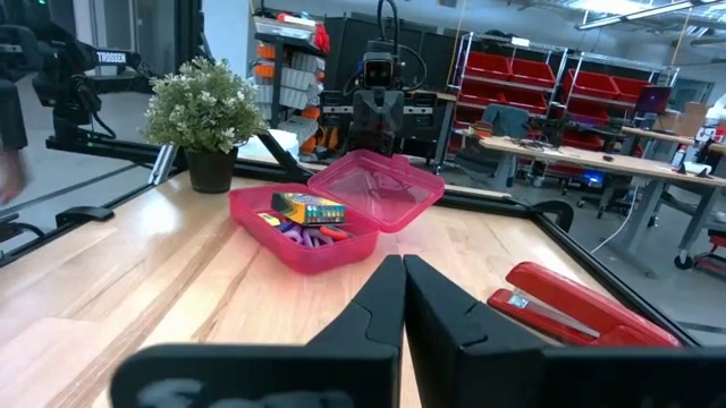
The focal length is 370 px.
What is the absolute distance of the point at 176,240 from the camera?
470 mm

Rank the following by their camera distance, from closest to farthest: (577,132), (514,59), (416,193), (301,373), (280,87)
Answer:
(301,373)
(416,193)
(280,87)
(577,132)
(514,59)

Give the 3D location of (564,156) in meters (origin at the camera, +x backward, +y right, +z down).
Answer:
(-2.344, 1.286, -0.306)

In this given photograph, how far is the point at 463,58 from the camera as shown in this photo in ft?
12.910

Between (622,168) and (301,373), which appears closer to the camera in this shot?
(301,373)

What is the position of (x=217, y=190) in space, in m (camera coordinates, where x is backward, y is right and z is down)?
(-0.640, -0.256, -0.024)

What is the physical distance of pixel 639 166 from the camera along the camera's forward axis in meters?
2.424

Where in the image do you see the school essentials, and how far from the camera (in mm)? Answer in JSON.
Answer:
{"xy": [306, 221], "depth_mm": 497}

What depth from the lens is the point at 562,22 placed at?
4.263 metres

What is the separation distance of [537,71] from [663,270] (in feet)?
7.449

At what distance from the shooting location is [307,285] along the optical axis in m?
0.422

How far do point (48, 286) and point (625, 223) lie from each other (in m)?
3.465

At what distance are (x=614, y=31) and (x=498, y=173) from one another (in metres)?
2.982

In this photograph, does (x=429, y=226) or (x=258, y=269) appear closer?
(x=258, y=269)

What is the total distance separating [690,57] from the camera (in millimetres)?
4124

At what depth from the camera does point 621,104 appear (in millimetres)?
3685

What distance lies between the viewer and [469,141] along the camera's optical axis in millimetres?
3220

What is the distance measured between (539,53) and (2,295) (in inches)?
182.22
